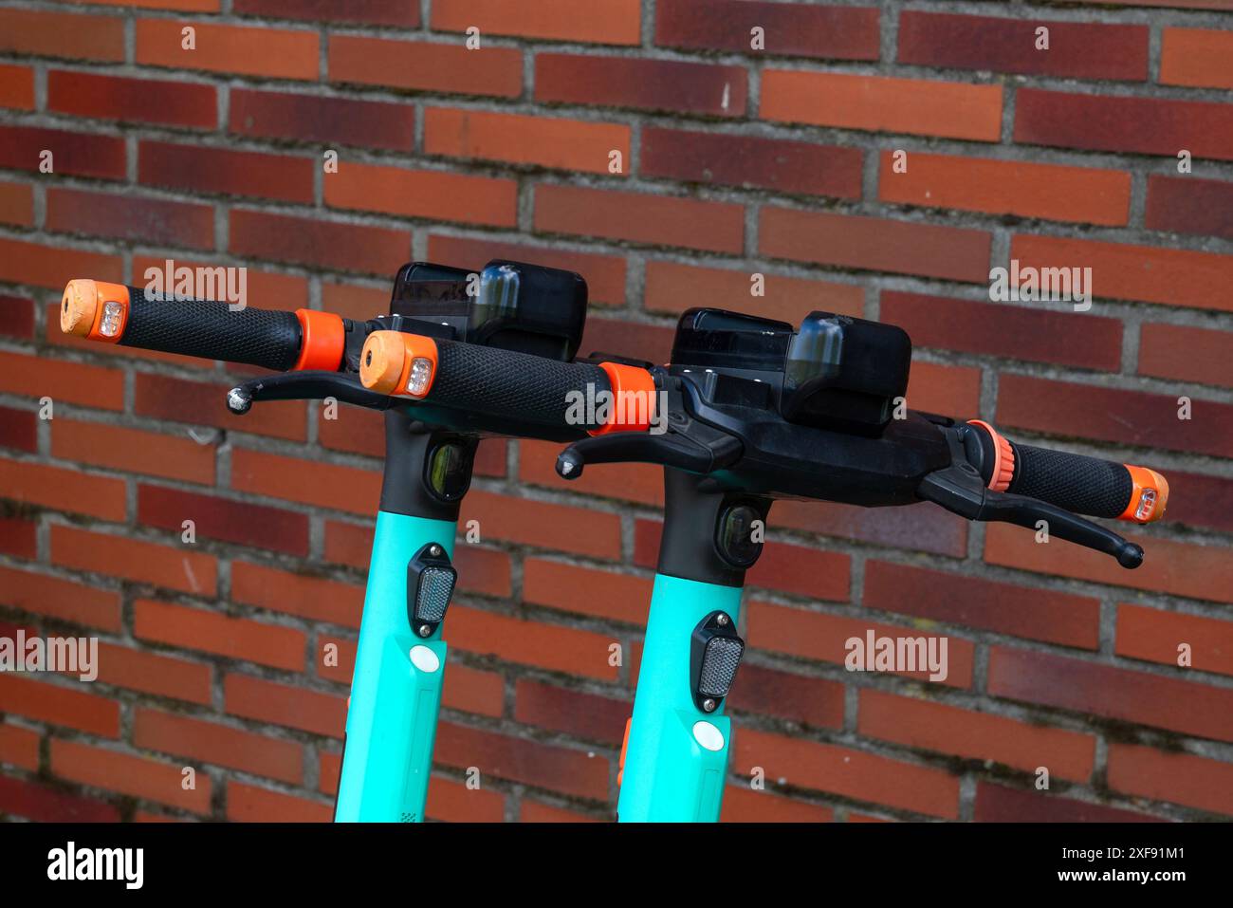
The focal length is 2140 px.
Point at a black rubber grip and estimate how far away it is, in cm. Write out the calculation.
Pixel: (514, 385)
Endpoints: (438, 373), (608, 393)
Span in the image = sqrt((608 - 438)^2 + (393 - 373)^2) = 171 px
True span: about 11.0 cm
Distance from the camera = focal length * true span / span in the image = 2140 * 11.0 / 171 = 137.7 cm
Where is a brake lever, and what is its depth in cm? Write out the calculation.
Pixel: (1015, 509)
Endpoints: (929, 473), (1141, 558)
Span in the image = sqrt((1141 - 929)^2 + (558 - 473)^2) = 228 px
True span: about 15.7 cm
Distance from the camera = focal length * true span / span in the image = 2140 * 15.7 / 228 = 147.4 cm
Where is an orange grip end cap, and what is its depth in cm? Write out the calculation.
Pixel: (398, 362)
Endpoints: (360, 360), (435, 368)
Span in the image = sqrt((435 - 360)^2 + (368 - 360)^2) = 75 px
True span: about 4.6 cm
Distance from the camera = focal length * true span / span in the image = 2140 * 4.6 / 75 = 131.3 cm
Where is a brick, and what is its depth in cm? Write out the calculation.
Pixel: (1020, 45)
Endpoints: (899, 37), (1146, 54)
Span in the image = sqrt((1146 - 899)^2 + (54 - 37)^2) = 248 px
True span: about 23.9 cm
Distance from the camera = focal length * true span / span in the image = 2140 * 23.9 / 248 = 206.2 cm
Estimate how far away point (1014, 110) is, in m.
2.082
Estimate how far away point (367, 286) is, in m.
2.421
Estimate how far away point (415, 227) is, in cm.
238.5
